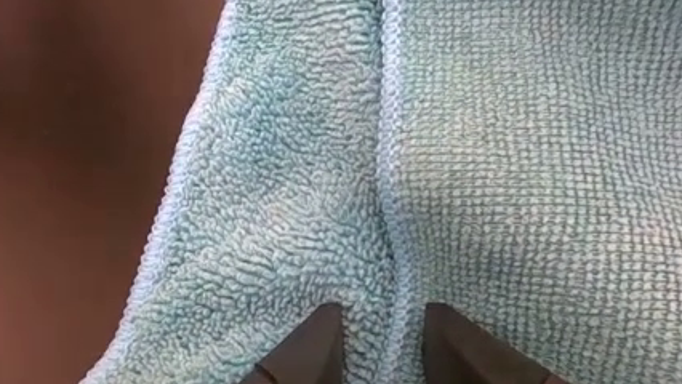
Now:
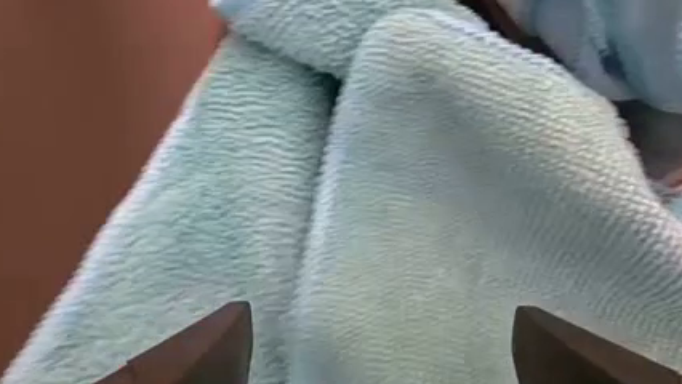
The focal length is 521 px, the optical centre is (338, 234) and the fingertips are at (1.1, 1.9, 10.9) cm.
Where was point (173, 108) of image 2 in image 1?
out of view
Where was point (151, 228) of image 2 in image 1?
[226, 123]
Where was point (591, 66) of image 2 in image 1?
out of view
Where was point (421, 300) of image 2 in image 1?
[532, 126]
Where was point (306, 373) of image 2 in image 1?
[410, 235]
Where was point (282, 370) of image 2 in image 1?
[384, 240]
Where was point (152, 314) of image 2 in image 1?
[250, 213]
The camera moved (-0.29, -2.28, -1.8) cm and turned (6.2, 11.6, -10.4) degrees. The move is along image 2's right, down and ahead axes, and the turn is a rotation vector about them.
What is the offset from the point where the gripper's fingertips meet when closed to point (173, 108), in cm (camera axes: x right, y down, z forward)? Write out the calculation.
In image 1: out of view, so can't triangulate
Depth ≈ 16.0 cm
Right of the camera = (x - centre x) · depth / focal length = (173 - 338) · 16.0 / 521 = -5.1 cm
Down from the camera = (y - centre y) · depth / focal length = (108 - 234) · 16.0 / 521 = -3.9 cm
Offset = (right, down, depth) - fingertips = (-5.1, -3.9, 16.0) - (1.1, 1.9, 10.9) = (-6.2, -5.8, 5.1) cm
Would the fingertips close on that exact spot? no
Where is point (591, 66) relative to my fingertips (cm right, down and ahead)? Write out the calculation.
In image 1: out of view, so can't triangulate
Depth ≈ 15.5 cm
Right of the camera = (x - centre x) · depth / focal length = (591 - 338) · 15.5 / 521 = 7.5 cm
Down from the camera = (y - centre y) · depth / focal length = (66 - 234) · 15.5 / 521 = -5.0 cm
Offset = (right, down, depth) - fingertips = (7.5, -5.0, 15.5) - (1.1, 1.9, 10.9) = (6.4, -6.9, 4.6) cm
Would the fingertips close on that exact spot? no
